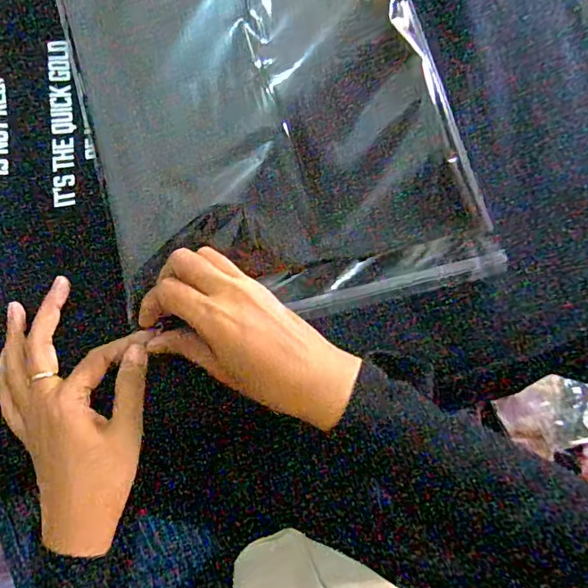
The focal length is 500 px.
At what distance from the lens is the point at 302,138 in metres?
0.37

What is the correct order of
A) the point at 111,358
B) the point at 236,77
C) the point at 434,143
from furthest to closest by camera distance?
the point at 434,143, the point at 236,77, the point at 111,358

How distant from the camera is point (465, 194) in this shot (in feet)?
1.31

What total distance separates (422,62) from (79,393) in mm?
337

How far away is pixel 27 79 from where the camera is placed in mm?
347

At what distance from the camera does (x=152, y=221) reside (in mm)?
355

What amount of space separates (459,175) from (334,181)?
0.09 meters

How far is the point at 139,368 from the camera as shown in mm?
329

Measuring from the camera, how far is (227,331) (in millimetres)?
298

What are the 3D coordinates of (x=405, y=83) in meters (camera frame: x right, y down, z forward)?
(0.081, -0.160, 0.387)

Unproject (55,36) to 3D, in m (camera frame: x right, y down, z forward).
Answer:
(-0.187, -0.204, 0.357)

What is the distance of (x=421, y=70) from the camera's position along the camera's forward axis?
38.7 cm

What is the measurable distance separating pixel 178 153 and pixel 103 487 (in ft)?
0.76

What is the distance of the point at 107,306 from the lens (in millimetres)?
338

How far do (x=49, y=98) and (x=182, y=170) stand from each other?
0.12 m

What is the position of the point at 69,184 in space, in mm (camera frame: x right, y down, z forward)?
(-168, -83, 348)

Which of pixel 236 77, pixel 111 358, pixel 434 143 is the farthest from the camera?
pixel 434 143

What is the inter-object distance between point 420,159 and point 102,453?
1.003ft

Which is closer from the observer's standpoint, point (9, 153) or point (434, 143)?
point (9, 153)

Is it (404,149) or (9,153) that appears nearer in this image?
(9,153)

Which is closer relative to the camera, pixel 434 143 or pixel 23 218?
pixel 23 218

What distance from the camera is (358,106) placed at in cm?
38.6

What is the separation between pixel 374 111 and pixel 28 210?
0.887 ft
